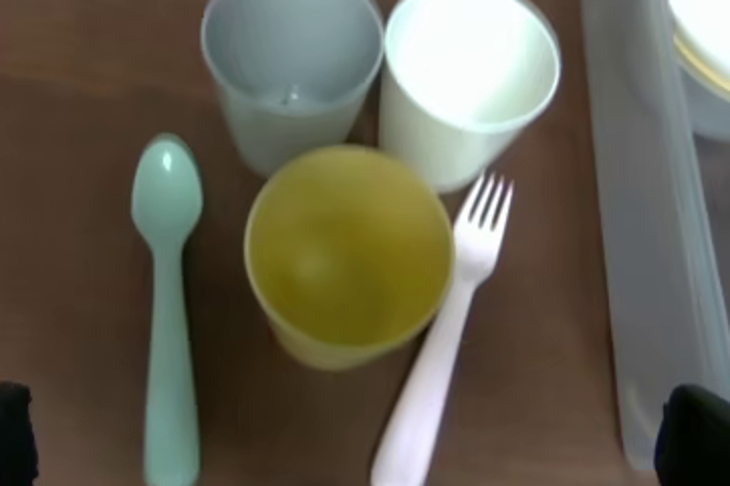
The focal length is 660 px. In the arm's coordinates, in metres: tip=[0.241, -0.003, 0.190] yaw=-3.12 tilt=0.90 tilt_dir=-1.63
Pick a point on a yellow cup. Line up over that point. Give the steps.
Yellow cup: pixel (347, 238)
Going straight down, the gripper lands at: (283, 469)
Error right in the image ≈ 0.023 m
Error up in the image ≈ 0.094 m
Image right, in the arm's axes = (cos(yaw), sin(yaw)) = (cos(-3.12), sin(-3.12)) = (-1.000, -0.022)
Image up, in the arm's axes = (-sin(yaw), cos(yaw)) = (0.022, -1.000)
Move = error right × image right + error up × image up = 0.023 × (-1.000, -0.022) + 0.094 × (0.022, -1.000) = (-0.021, -0.095) m
Goal = tip + move = (0.241, -0.003) + (-0.021, -0.095) = (0.220, -0.098) m
Distance to move = √((-0.021)² + (-0.095)²) = 0.097 m
Lined up already (within 0.02 m)? 0.097 ≥ 0.02, so no
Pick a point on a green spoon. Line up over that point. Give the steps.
Green spoon: pixel (168, 188)
Going straight down, the gripper lands at: (283, 469)
Error right in the image ≈ -0.060 m
Error up in the image ≈ 0.122 m
Image right, in the arm's axes = (cos(yaw), sin(yaw)) = (cos(-3.12), sin(-3.12)) = (-1.000, -0.022)
Image up, in the arm's axes = (-sin(yaw), cos(yaw)) = (0.022, -1.000)
Move = error right × image right + error up × image up = -0.060 × (-1.000, -0.022) + 0.122 × (0.022, -1.000) = (0.063, -0.121) m
Goal = tip + move = (0.241, -0.003) + (0.063, -0.121) = (0.304, -0.124) m
Distance to move = √(0.063² + (-0.121)²) = 0.136 m
Lined up already (within 0.02 m)? 0.136 ≥ 0.02, so no
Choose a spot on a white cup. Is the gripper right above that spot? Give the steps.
White cup: pixel (474, 55)
Going straight down, the gripper lands at: (283, 469)
Error right in the image ≈ 0.080 m
Error up in the image ≈ 0.180 m
Image right, in the arm's axes = (cos(yaw), sin(yaw)) = (cos(-3.12), sin(-3.12)) = (-1.000, -0.022)
Image up, in the arm's axes = (-sin(yaw), cos(yaw)) = (0.022, -1.000)
Move = error right × image right + error up × image up = 0.080 × (-1.000, -0.022) + 0.180 × (0.022, -1.000) = (-0.076, -0.182) m
Goal = tip + move = (0.241, -0.003) + (-0.076, -0.182) = (0.165, -0.185) m
Distance to move = √((-0.076)² + (-0.182)²) = 0.197 m
Lined up (within 0.02 m)? 0.197 ≥ 0.02, so no
